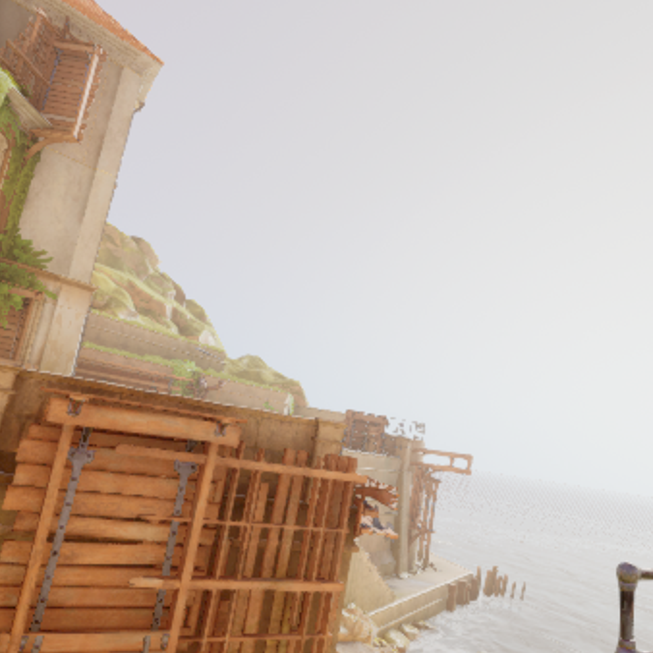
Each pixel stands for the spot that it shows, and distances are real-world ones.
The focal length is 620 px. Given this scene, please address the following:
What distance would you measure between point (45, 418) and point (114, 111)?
53.0ft

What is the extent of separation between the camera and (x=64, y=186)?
21645 mm

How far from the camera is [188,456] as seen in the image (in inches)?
388

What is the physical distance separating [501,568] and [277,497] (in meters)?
49.1

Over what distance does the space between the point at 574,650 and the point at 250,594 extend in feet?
89.7

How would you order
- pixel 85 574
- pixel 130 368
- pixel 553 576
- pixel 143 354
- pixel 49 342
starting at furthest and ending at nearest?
pixel 553 576
pixel 143 354
pixel 130 368
pixel 49 342
pixel 85 574

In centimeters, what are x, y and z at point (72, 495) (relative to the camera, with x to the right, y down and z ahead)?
(-349, 242, 938)

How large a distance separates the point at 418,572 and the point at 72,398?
1094 inches

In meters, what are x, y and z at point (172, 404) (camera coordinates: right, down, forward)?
(-2.34, 1.27, 10.33)

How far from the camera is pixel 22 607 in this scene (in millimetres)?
8734

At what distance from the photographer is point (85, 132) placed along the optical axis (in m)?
22.2

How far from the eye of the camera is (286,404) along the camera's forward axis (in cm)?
3400

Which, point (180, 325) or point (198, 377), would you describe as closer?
point (198, 377)

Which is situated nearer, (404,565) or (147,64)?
(147,64)

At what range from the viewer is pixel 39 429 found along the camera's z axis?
9335mm

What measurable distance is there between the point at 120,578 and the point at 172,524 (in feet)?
3.25

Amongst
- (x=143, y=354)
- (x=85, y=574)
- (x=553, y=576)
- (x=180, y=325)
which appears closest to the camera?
(x=85, y=574)

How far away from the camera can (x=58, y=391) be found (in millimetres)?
8937

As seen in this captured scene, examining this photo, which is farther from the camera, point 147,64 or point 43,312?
point 147,64

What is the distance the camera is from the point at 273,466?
34.1ft

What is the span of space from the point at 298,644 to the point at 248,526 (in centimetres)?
227

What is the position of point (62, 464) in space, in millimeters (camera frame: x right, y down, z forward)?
(-3521, 1926, 9132)

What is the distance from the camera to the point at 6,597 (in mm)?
8963
